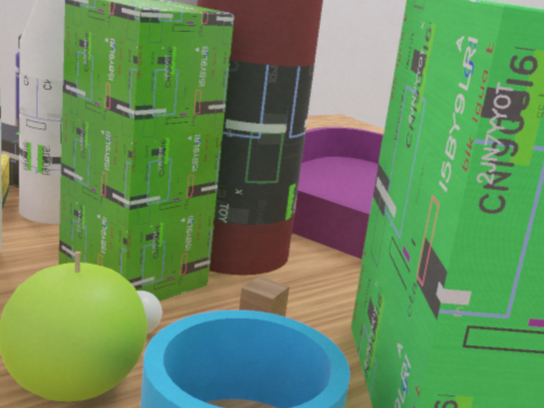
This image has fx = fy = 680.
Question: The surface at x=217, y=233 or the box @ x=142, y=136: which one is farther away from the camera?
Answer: surface at x=217, y=233

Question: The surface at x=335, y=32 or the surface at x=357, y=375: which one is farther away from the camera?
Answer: surface at x=335, y=32

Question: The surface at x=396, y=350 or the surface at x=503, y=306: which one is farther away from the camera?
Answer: surface at x=396, y=350

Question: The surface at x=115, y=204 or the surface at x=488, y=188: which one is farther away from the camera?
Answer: surface at x=115, y=204

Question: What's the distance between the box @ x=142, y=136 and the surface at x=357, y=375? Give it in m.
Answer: 0.186

